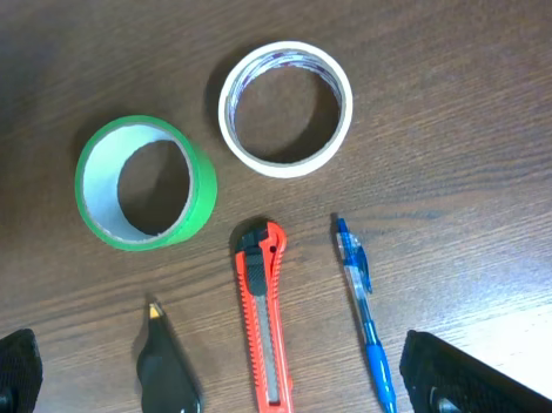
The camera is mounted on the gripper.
Is the pointing axis of your fingers within 0.05 metres of the green roll near (129,133)?
1: Yes
2: No
Answer: 2: No
Is the pointing axis of your fingers within 0.045 metres of the white roll near (287,53)?
1: No
2: Yes
Answer: 1: No
Measured only along the gripper's pointing direction, how far away from the fingertips is the green roll near (129,133)?
1: 0.19 metres
2: 0.09 metres
3: 0.41 metres
4: 0.88 metres
Answer: 1: 0.19 metres
The black slider near (172,398) sideways from the fingers: how far?
1: right: 0.04 metres
2: left: 0.04 metres
Answer: 2: left: 0.04 metres
The white roll near (287,53) — how far ahead of the fingertips along the approach axis?
1: 1.43 metres
2: 0.76 metres
3: 0.21 metres
4: 0.40 metres
Answer: 3: 0.21 metres
Operator question: is the pen near (351,250) to the gripper's left in this view?
1: Yes
2: No
Answer: 2: No
